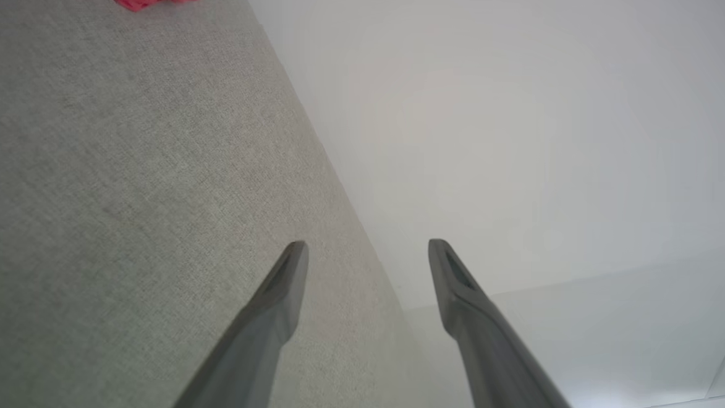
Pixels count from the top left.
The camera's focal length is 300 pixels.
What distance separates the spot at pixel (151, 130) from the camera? roughly 16.4 cm
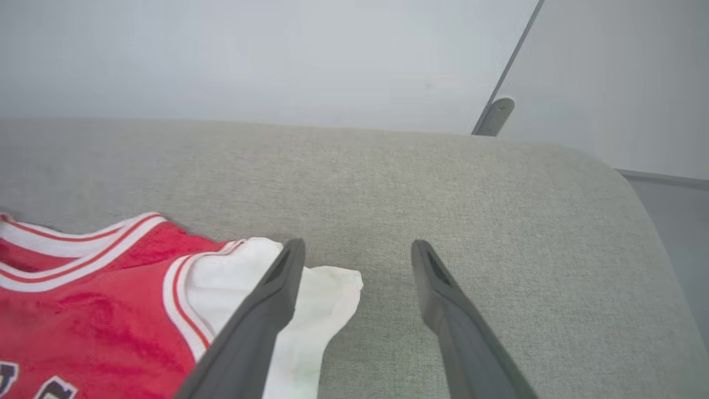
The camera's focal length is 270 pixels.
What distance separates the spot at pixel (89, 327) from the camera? roughly 18.0 cm
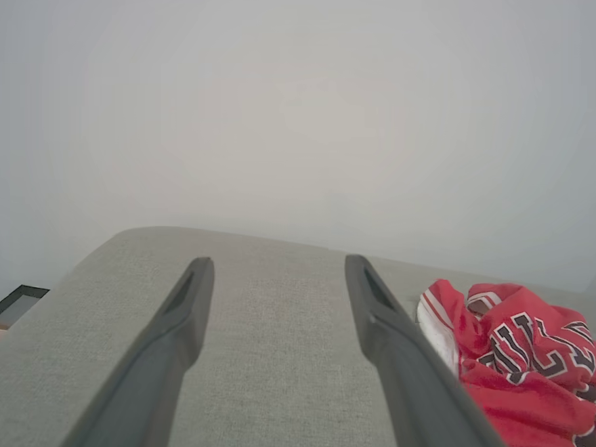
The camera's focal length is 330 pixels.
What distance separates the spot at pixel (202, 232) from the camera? roughly 50.9 cm
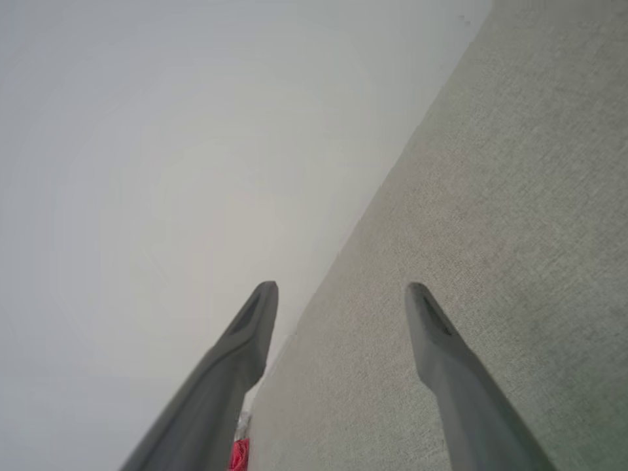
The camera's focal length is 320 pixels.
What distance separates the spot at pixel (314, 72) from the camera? roughly 49.2 cm
